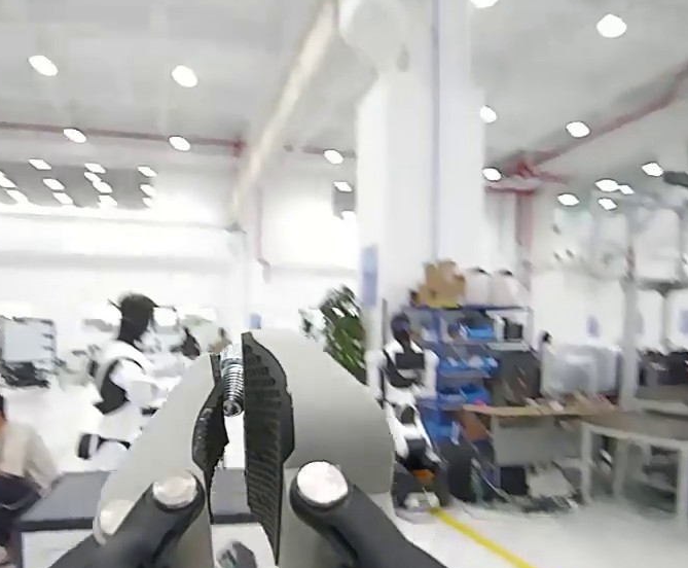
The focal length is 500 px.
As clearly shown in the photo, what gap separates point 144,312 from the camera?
8.300 ft

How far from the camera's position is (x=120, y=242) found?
705.2 cm

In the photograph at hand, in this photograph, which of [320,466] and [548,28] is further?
[548,28]

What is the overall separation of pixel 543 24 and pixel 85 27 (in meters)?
4.18

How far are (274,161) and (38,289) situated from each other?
368.8 cm

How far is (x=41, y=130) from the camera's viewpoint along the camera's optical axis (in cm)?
672.1

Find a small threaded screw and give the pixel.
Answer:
(230, 383)

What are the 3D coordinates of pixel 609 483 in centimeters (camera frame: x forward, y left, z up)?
(458.0, -242.7, -182.3)

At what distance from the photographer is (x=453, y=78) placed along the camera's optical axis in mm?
4268

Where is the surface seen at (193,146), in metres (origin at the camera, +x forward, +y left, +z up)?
(7.473, 2.282, 2.016)

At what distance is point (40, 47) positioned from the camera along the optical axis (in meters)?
5.01

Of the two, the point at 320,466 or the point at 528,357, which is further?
the point at 528,357

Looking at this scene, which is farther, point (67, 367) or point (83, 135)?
point (83, 135)

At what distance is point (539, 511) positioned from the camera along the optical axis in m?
3.87

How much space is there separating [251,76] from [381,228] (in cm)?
261.5

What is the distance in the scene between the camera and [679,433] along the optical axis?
3.70 metres

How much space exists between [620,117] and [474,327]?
3.43 meters

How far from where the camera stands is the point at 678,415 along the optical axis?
401.8 cm
